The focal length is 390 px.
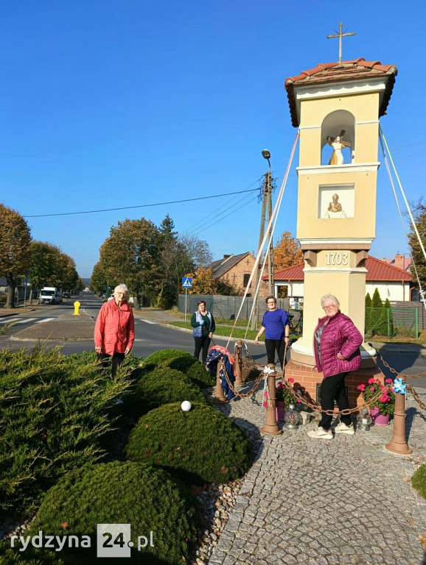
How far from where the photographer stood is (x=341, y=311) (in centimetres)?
595

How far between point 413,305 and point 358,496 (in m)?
22.1

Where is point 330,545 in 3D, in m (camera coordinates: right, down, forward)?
(0.80, 1.80, 2.64)

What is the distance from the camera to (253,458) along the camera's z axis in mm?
4031

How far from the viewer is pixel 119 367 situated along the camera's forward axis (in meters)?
4.01

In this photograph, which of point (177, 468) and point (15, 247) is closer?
point (177, 468)

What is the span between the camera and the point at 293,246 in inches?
1832

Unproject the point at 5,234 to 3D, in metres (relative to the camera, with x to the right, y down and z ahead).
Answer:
(-17.64, -4.11, 32.91)

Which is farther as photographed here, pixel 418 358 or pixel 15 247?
pixel 15 247

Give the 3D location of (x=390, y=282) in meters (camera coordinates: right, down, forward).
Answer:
(13.86, 0.03, 30.25)

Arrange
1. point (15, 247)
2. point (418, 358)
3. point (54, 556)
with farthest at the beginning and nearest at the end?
point (15, 247) > point (418, 358) > point (54, 556)

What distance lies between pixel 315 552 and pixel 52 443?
2038 mm

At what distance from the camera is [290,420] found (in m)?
4.98

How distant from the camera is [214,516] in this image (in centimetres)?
305

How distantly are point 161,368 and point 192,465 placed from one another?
2204mm

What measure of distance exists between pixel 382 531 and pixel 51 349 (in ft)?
10.7

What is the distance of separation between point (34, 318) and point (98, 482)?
2359cm

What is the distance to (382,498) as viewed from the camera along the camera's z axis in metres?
3.29

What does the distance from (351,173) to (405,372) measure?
5897mm

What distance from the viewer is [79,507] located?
245 centimetres

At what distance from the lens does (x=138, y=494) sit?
2.52 meters

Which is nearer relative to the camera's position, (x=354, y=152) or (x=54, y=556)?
(x=54, y=556)

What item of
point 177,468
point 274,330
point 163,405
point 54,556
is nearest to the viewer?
point 54,556
